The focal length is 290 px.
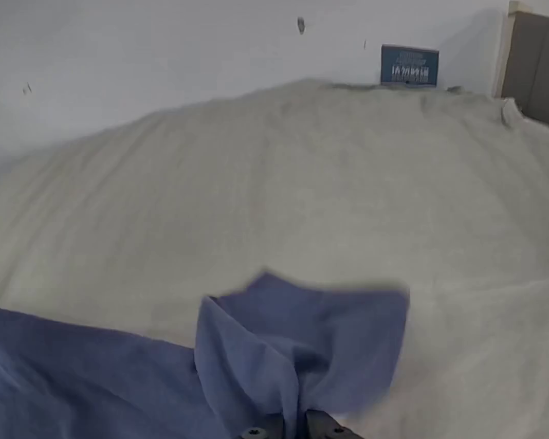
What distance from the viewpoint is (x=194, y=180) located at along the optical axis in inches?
15.41

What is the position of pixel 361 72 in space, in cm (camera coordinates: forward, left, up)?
(79.1, -24.0, 44.9)

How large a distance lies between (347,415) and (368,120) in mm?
475

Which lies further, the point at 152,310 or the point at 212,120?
the point at 212,120

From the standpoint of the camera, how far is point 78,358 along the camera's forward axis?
0.610 ft

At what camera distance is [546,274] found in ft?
0.627

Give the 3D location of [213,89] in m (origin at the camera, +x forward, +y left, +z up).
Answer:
(0.849, 0.188, 0.404)

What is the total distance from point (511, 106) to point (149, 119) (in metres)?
0.901

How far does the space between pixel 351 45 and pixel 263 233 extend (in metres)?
0.733

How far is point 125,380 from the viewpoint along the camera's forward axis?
16.9 centimetres

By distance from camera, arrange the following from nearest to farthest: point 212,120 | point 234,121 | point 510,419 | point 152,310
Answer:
point 510,419
point 152,310
point 234,121
point 212,120

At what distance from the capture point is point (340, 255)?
0.247m

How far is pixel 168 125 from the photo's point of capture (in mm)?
654

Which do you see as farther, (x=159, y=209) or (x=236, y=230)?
(x=159, y=209)

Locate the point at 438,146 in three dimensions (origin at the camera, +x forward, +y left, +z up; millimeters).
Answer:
(389, -237, 120)

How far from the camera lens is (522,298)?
0.591 feet

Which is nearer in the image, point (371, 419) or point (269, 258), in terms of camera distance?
point (371, 419)

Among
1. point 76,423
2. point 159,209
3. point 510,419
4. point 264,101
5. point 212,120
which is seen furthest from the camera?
point 264,101

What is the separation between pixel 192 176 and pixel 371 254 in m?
0.272

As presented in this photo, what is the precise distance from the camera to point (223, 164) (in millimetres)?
413

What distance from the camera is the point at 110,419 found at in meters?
0.148

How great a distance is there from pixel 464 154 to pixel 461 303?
0.895 feet

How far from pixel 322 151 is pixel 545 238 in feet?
0.987
